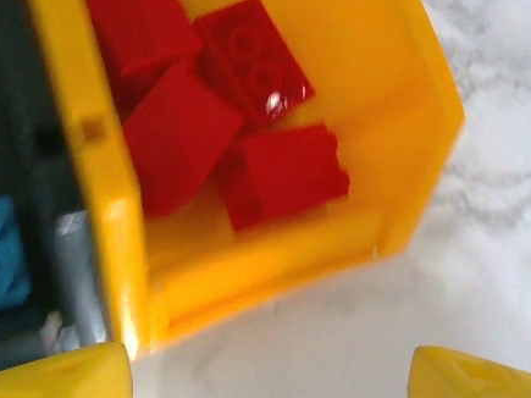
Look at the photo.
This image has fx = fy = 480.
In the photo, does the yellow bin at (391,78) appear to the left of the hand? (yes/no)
no
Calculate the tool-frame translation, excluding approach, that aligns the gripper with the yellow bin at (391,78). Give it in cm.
Move the gripper 4.1cm to the right and 3.4cm up.
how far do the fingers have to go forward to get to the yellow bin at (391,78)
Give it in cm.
About 10.3cm along the axis.
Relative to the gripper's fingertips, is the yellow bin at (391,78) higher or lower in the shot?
In the shot, the yellow bin at (391,78) appears higher than the gripper's fingertips.
